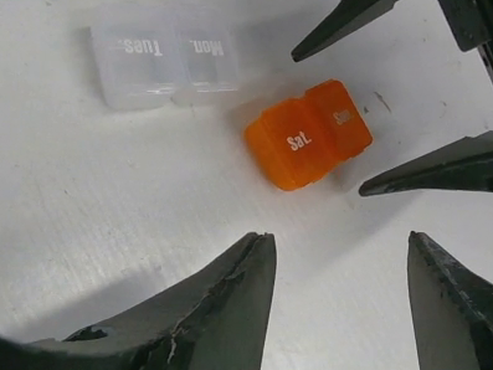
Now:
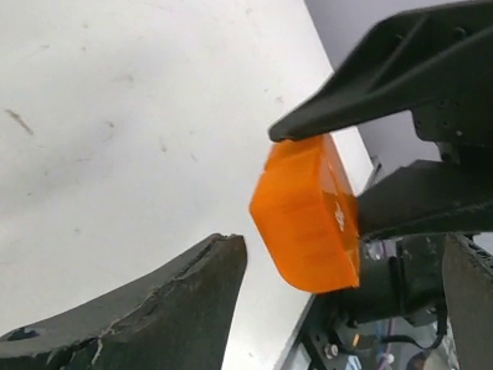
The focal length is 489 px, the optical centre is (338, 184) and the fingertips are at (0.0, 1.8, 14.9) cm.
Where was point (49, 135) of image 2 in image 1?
[399, 113]
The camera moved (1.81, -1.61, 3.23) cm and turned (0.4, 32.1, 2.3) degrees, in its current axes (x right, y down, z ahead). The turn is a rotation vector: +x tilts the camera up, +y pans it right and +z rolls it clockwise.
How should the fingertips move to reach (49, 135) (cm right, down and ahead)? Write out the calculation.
Match in image 1: (399, 113)
Lens distortion: too large to triangulate
Estimated depth ≈ 25.2 cm
Right of the camera ≈ -15.1 cm
Down from the camera ≈ -2.6 cm
From the fingertips = (right, down, depth) - fingertips = (-15.1, -2.6, 25.2) - (0.0, 1.8, 14.9) = (-15.1, -4.4, 10.3) cm
Would closing now pinch that exact spot? no
